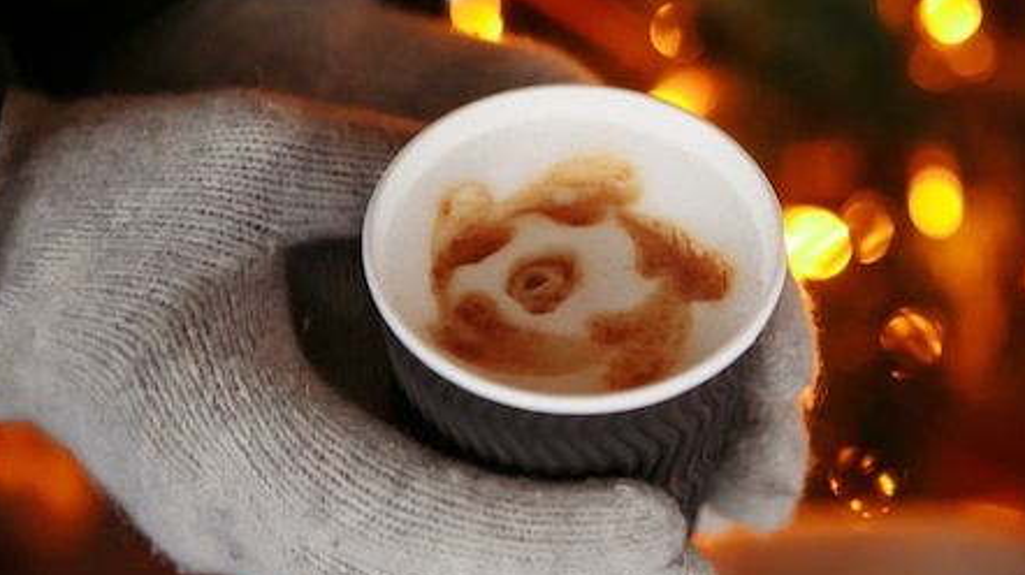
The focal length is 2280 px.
What is the depth value of the white cup (centimetres)?

47.4

How far is it from the cup rim @ [571, 399] over to the white cup @ [573, 281] (centimetres)?

4.7

Q: distance between the spot at [321, 469] and the spot at [529, 297] (centimetres)?

5.6

From where this photo was taken, how far away is the cup rim (centimetres)?

43.3

what's the real distance the spot at [773, 40] to the spot at [1014, 135]
(Unit: centimetres)

8.8

Which is the closer of the two, the spot at [1014, 135] or the spot at [321, 469]?

spot at [321, 469]

which is deeper the spot at [773, 40] or the spot at [529, 297]

spot at [773, 40]

